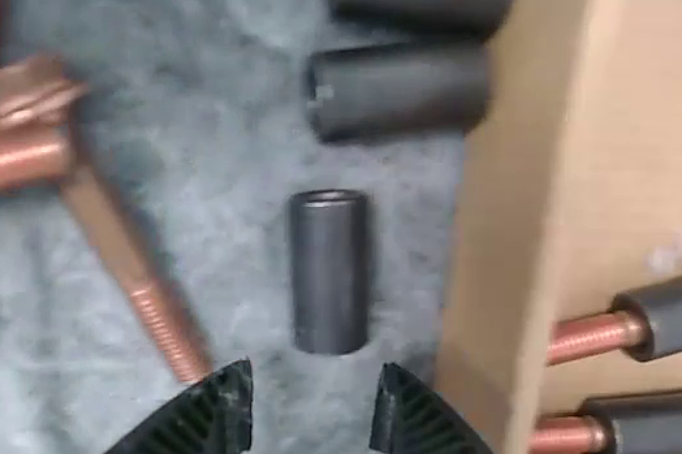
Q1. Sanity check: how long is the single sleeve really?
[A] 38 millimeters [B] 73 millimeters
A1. [A]

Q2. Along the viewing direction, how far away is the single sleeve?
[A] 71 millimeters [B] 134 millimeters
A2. [B]

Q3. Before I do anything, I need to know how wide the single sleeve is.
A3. 19 millimeters

